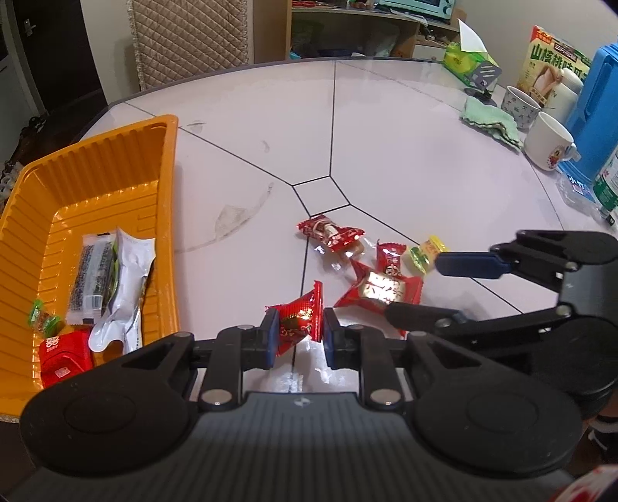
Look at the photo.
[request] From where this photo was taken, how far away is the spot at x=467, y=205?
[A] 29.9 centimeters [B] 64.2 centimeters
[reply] [A]
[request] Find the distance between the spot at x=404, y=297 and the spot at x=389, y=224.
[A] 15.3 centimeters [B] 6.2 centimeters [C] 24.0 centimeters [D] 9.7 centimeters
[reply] [D]
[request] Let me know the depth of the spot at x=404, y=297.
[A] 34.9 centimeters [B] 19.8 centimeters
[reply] [B]
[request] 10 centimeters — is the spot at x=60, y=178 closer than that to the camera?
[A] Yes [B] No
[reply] [B]
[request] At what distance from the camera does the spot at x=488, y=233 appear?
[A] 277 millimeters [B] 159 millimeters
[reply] [A]
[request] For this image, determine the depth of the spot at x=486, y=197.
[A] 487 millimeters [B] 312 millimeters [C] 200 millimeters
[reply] [B]
